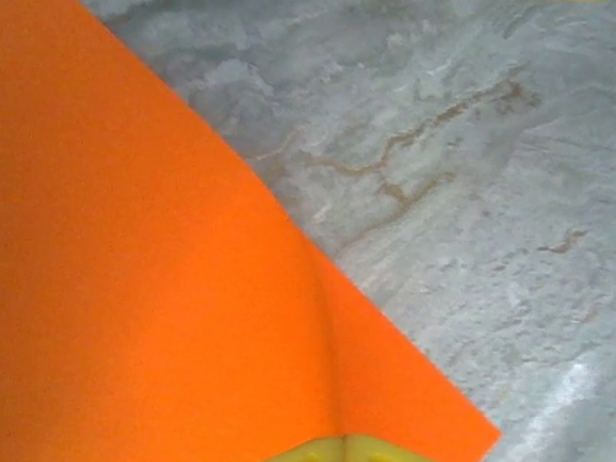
the spot at pixel x=193, y=345 to the paper at pixel x=77, y=269 dist: 4 cm
the paper at pixel x=77, y=269 camera depth: 15 cm
range the spot at pixel x=300, y=153 to the spot at pixel x=397, y=435: 8 cm
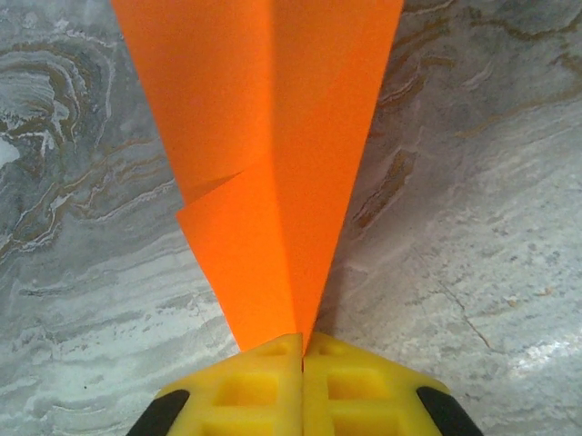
the spot at pixel x=416, y=190 to the spot at pixel x=274, y=252 dist: 4 cm
the spot at pixel x=564, y=332 camera depth: 9 cm
range the spot at pixel x=46, y=166 to the spot at pixel x=55, y=309: 5 cm
